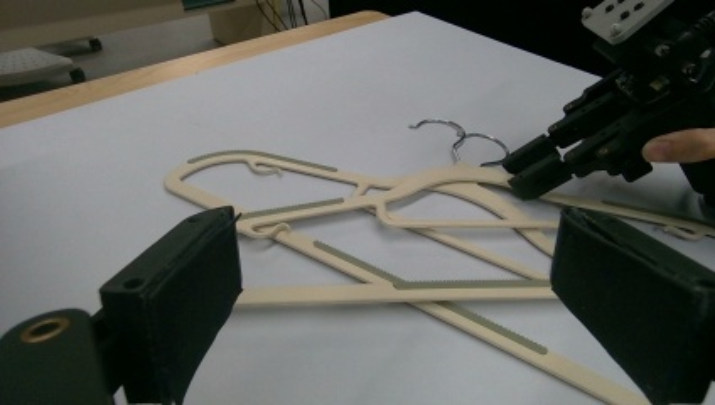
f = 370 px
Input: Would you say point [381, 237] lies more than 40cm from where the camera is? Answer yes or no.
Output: no
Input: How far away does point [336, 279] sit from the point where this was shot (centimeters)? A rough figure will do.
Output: 22
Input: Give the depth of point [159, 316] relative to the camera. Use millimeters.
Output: 62
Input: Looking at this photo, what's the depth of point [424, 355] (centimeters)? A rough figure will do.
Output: 19
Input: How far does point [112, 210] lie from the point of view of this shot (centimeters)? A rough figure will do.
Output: 25
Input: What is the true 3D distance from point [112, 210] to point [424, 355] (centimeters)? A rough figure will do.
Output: 23
